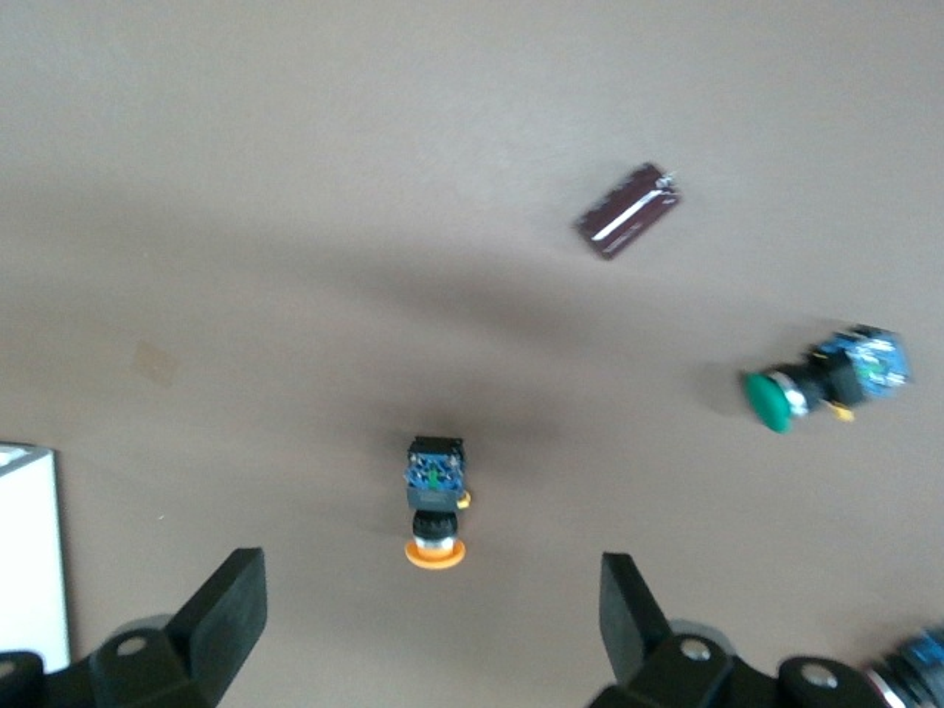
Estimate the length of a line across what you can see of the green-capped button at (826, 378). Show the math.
True span ≈ 4.5 cm
Endpoints: (812, 347), (844, 418)
Span in the image = sqrt((844 - 812)^2 + (418 - 347)^2) = 78 px
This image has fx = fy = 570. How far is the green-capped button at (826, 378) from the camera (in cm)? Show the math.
Distance = focal length * true span / span in the image = 570 * 4.5 / 78 = 32.9 cm
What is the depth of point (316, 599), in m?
0.42
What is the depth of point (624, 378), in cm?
35.6
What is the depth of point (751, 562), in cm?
38.0
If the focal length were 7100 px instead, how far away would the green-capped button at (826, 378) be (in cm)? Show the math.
Distance = focal length * true span / span in the image = 7100 * 4.5 / 78 = 409.6 cm
